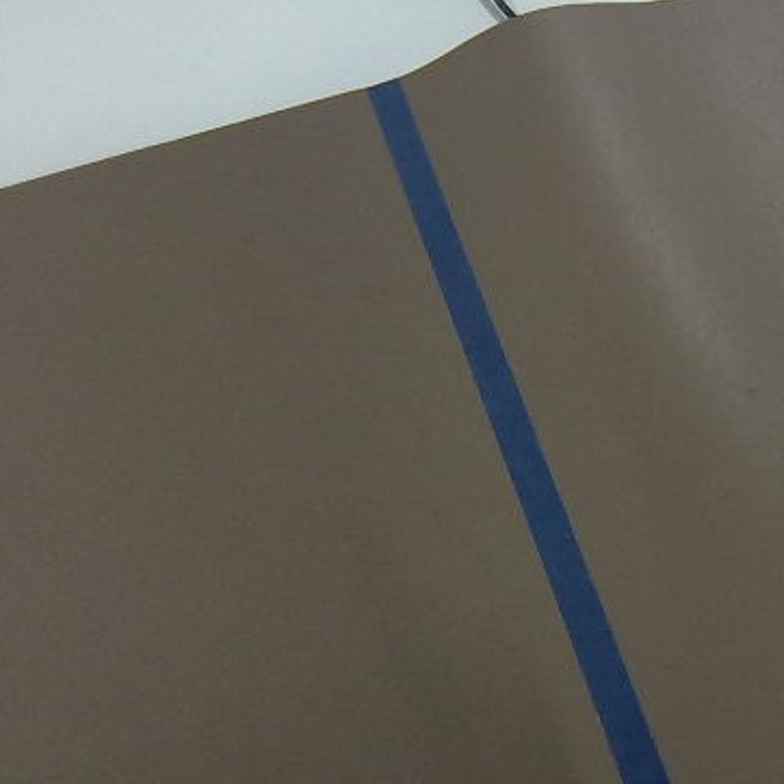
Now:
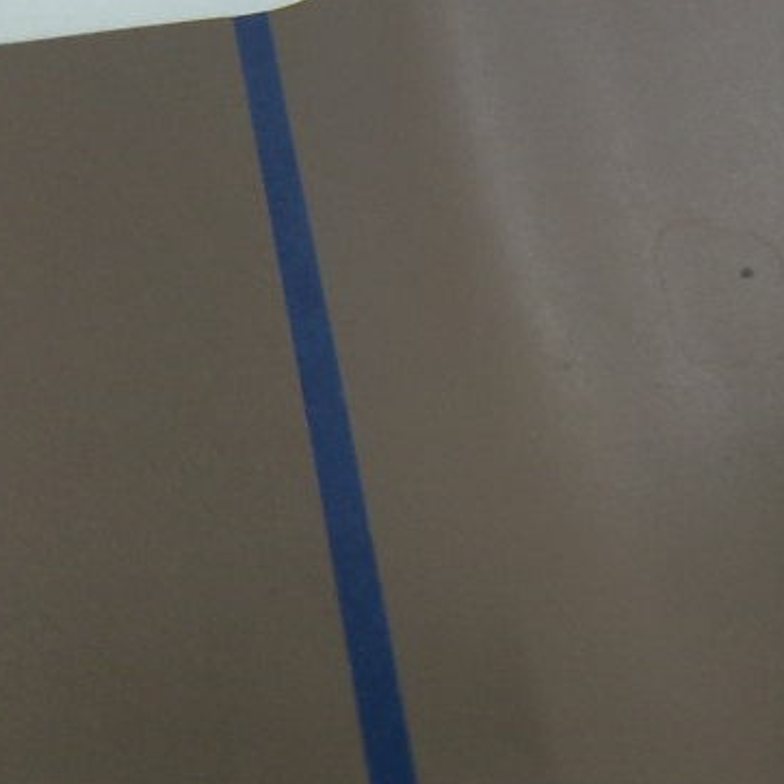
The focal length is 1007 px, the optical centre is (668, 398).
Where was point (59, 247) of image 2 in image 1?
[246, 337]
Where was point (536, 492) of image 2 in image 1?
[739, 519]
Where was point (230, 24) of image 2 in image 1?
[365, 96]
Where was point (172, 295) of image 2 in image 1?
[359, 369]
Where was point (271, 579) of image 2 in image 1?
[502, 635]
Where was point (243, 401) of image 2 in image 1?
[445, 464]
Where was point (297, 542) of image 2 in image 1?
[520, 596]
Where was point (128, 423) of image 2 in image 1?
[341, 499]
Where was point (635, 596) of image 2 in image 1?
out of view
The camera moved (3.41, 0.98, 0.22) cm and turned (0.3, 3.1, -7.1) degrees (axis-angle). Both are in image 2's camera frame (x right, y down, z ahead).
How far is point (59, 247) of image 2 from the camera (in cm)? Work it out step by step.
In image 1: (246, 337)
Lens distortion: small
Without the rotation = (246, 337) rotated by (-0.3, -3.1, 7.1) degrees = (192, 285)
Parallax in x = 192 - 59 = 133 px
Pixels from centre = 192 - 668 = -476 px
Depth = (focal length * move right - pixels from centre * move ahead) / parallax = (1007 * 3.41 - (-476) * 0.22) / 133 = (3433.87 - (-104.72)) / 133 = 3538.59 / 133 = 26.6 cm
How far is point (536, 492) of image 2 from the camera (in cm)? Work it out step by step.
In image 1: (739, 519)
Lens distortion: small
Without the rotation = (739, 519) rotated by (-0.3, -3.1, 7.1) degrees = (669, 529)
Parallax in x = 669 - 536 = 133 px
Pixels from centre = 669 - 668 = 1 px
Depth = (focal length * move right - pixels from centre * move ahead) / parallax = (1007 * 3.41 - 1 * 0.22) / 133 = (3433.87 - 0.22) / 133 = 3433.65 / 133 = 25.8 cm
